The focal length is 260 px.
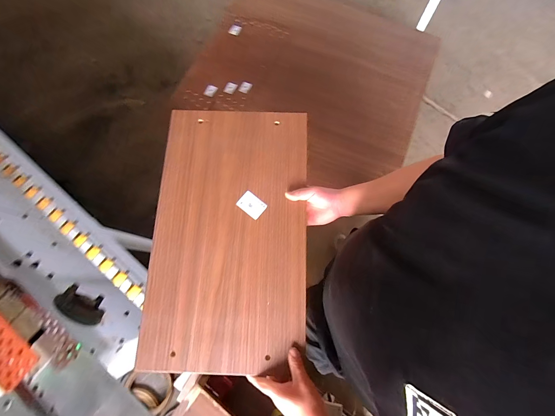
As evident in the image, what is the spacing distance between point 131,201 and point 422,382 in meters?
1.640

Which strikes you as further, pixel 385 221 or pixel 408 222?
pixel 385 221

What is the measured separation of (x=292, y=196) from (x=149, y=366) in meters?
0.448

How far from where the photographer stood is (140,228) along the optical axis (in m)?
1.510

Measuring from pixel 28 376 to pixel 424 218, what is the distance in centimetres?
81.7

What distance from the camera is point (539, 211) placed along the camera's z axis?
0.181 metres

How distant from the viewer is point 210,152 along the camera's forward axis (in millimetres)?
633

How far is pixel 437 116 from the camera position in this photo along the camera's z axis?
6.124ft

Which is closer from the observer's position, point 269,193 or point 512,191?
point 512,191

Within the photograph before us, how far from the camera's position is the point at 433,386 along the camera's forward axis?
21.0 cm

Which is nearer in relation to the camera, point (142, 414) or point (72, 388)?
point (142, 414)

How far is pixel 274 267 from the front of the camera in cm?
56.7

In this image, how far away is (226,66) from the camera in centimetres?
140.0

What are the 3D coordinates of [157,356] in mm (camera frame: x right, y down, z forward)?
(-238, 295, 521)

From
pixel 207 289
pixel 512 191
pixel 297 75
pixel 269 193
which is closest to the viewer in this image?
pixel 512 191

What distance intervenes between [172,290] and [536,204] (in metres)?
0.575

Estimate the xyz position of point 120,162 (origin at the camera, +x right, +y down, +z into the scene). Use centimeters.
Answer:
(-94.6, -27.6, 158.3)

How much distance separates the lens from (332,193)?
0.594m

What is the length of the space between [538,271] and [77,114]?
2.251 m

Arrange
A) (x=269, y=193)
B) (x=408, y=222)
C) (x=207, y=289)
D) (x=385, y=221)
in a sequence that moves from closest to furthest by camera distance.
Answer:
1. (x=408, y=222)
2. (x=385, y=221)
3. (x=207, y=289)
4. (x=269, y=193)

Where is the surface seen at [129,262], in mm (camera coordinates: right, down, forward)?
(-391, 145, 695)

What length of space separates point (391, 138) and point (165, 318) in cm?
124.1

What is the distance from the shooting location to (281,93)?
1.378 meters
